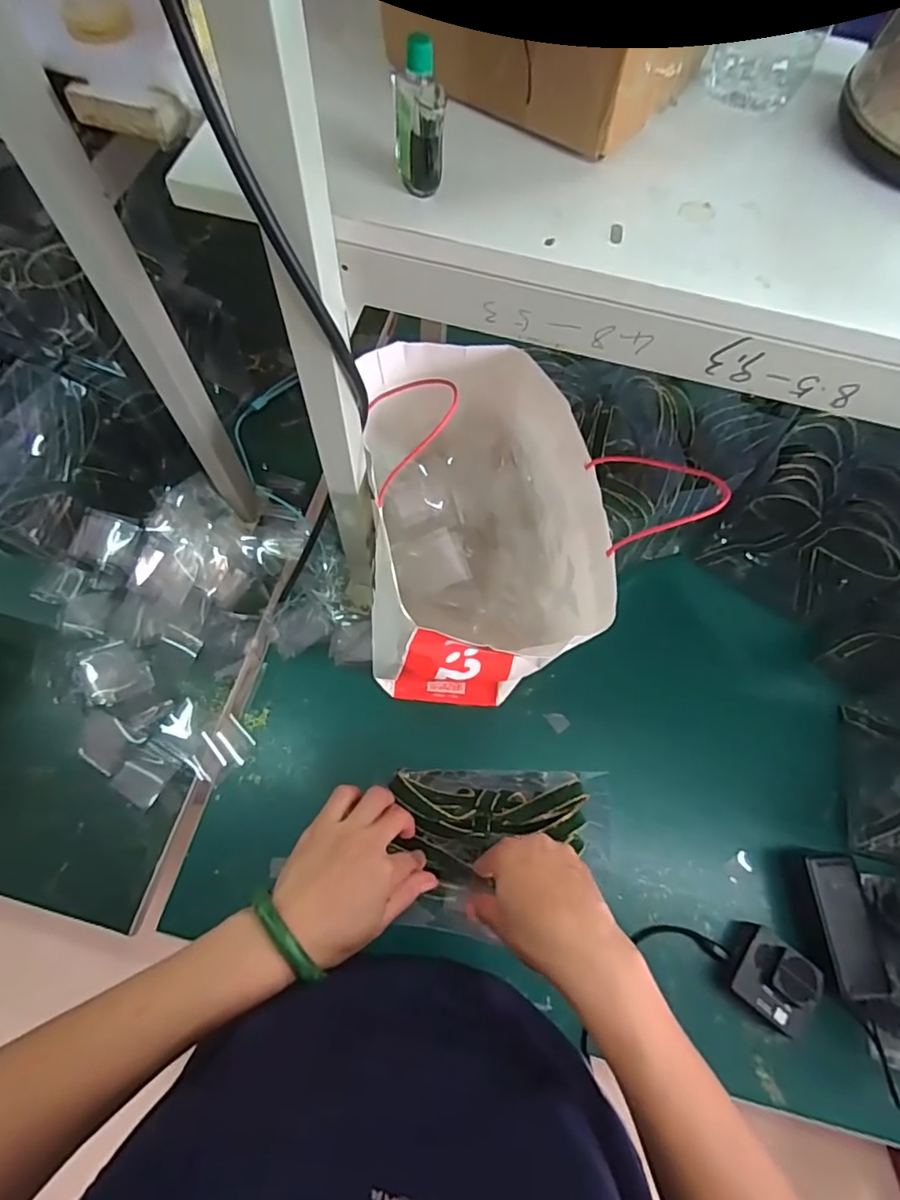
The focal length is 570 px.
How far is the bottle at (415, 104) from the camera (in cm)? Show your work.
Endpoints: (416, 32), (423, 198)
True span ≈ 8.9 cm
Span in pixels = √((423 - 416)² + (198 - 32)²) = 166 px
Distance = focal length · true span / span in pixels = 570 · 8.9 / 166 = 30.6 cm
